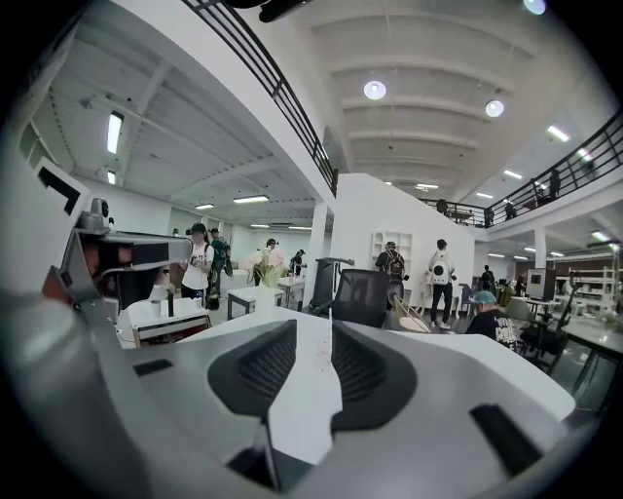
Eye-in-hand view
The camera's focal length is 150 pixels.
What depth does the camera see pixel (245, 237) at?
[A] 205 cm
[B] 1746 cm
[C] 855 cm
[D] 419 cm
[C] 855 cm
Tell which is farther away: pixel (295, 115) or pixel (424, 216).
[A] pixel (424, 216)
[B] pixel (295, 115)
[A] pixel (424, 216)
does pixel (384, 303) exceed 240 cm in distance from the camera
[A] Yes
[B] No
[B] No
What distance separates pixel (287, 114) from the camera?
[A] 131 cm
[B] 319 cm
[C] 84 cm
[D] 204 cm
[D] 204 cm
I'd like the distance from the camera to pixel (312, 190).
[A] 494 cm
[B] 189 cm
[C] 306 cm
[C] 306 cm
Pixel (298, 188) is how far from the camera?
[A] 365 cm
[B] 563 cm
[A] 365 cm
